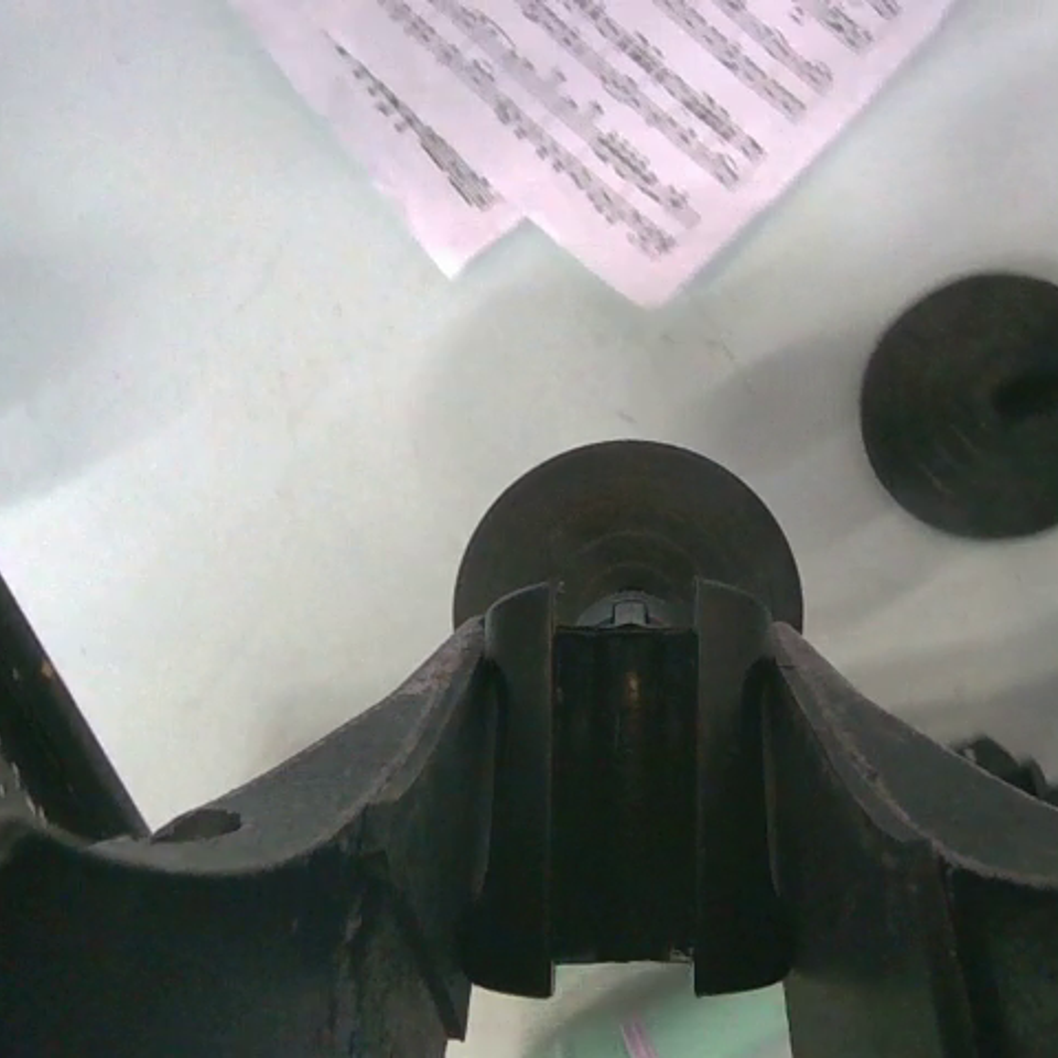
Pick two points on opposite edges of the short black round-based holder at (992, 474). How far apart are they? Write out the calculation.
True span ≈ 10.9 cm
Edge pixels: (948, 284), (1039, 532)
Span in pixels = √((1039 - 948)² + (532 - 284)²) = 264 px
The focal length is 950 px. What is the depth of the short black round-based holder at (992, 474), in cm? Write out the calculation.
Distance = focal length · true span / span in pixels = 950 · 10.9 / 264 = 39.2 cm
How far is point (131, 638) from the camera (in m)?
0.40
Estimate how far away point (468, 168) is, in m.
0.40
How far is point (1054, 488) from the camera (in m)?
0.38
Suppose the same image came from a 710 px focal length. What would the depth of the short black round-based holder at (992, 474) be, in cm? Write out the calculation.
Distance = focal length · true span / span in pixels = 710 · 10.9 / 264 = 29.3 cm
